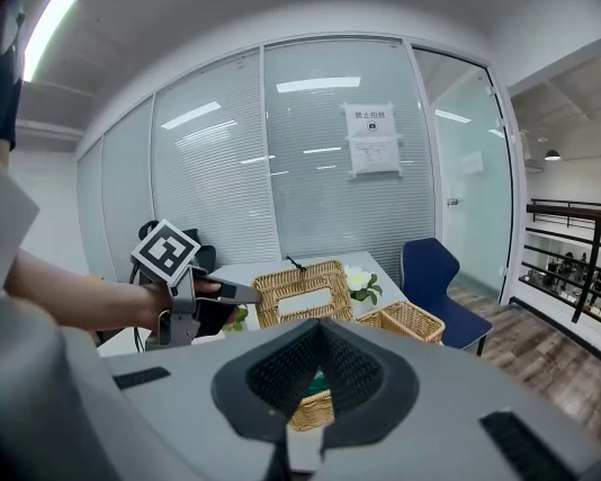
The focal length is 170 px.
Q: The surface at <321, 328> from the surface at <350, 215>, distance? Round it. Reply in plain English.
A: 101 cm or so.
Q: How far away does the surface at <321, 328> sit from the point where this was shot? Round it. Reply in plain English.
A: Looks like 10 cm.
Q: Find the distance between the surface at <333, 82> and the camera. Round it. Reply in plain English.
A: The surface at <333, 82> sits about 89 cm away.
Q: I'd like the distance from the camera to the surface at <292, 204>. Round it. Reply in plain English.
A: The surface at <292, 204> sits about 108 cm away.
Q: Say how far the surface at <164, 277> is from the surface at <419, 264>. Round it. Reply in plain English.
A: Roughly 106 cm.
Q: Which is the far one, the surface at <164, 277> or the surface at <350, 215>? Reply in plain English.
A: The surface at <350, 215> is further away.
